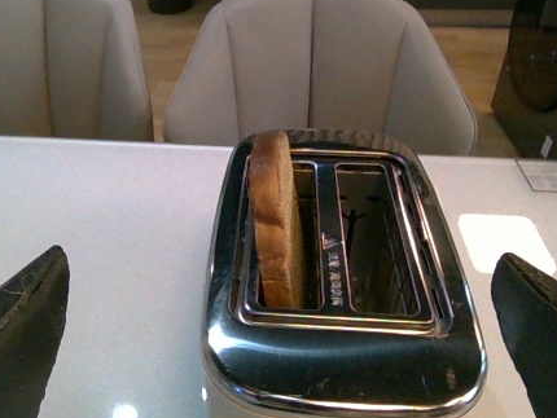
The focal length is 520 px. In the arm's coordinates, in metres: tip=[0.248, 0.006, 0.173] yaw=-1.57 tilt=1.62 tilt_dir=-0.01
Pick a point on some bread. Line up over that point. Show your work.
Bread: pixel (272, 216)
Going straight down, the gripper lands: below the image
Error right in the image ≈ 0.010 m
Error up in the image ≈ 0.173 m
Image right, in the arm's axes = (cos(yaw), sin(yaw)) = (cos(-1.57), sin(-1.57)) = (0.001, -1.000)
Image up, in the arm's axes = (-sin(yaw), cos(yaw)) = (1.000, 0.001)
Move = error right × image right + error up × image up = 0.010 × (0.001, -1.000) + 0.173 × (1.000, 0.001) = (0.173, -0.010) m
Target = tip + move = (0.248, 0.006) + (0.173, -0.010) = (0.421, -0.004) m
Length of the move = √(0.173² + (-0.010)²) = 0.173 m
Already lined up (within 0.02 m)? 0.173 ≥ 0.02, so no
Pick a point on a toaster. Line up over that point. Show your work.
Toaster: pixel (341, 289)
Going straight down, the gripper lands: below the image
Error right in the image ≈ 0.049 m
Error up in the image ≈ 0.149 m
Image right, in the arm's axes = (cos(yaw), sin(yaw)) = (cos(-1.57), sin(-1.57)) = (0.001, -1.000)
Image up, in the arm's axes = (-sin(yaw), cos(yaw)) = (1.000, 0.001)
Move = error right × image right + error up × image up = 0.049 × (0.001, -1.000) + 0.149 × (1.000, 0.001) = (0.149, -0.049) m
Target = tip + move = (0.248, 0.006) + (0.149, -0.049) = (0.397, -0.043) m
Length of the move = √(0.149² + (-0.049)²) = 0.157 m
Already lined up (within 0.02 m)? 0.157 ≥ 0.02, so no
